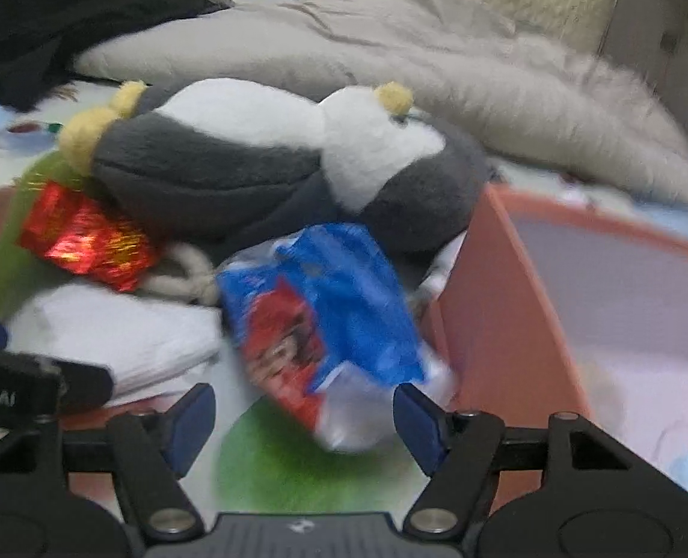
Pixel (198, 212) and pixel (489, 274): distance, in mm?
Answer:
178 mm.
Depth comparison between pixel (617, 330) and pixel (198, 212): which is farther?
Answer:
Pixel (617, 330).
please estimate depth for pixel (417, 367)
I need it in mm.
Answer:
197 mm.
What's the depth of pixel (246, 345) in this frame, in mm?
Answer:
236 mm.
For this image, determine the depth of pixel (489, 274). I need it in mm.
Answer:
219 mm.
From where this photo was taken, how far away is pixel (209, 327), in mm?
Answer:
261 mm.
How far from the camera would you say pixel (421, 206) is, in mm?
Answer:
294 mm.
